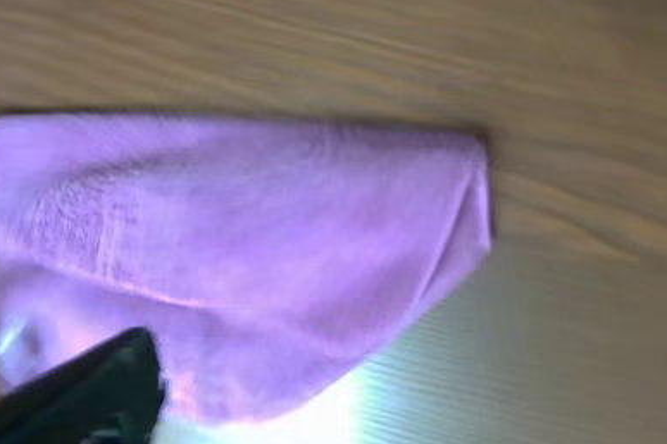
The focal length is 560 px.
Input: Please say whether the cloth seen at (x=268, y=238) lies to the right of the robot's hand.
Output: Nope
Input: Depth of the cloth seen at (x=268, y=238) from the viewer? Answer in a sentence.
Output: Seen from the camera, the cloth seen at (x=268, y=238) lies at a depth of 32.2cm.
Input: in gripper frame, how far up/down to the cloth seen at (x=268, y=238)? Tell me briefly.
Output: You'd move 10.1cm down.
